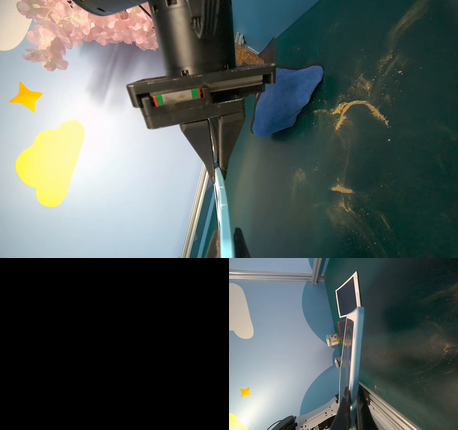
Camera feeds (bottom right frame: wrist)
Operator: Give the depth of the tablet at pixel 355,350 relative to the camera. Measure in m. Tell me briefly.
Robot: Roughly 0.077 metres from the viewpoint.
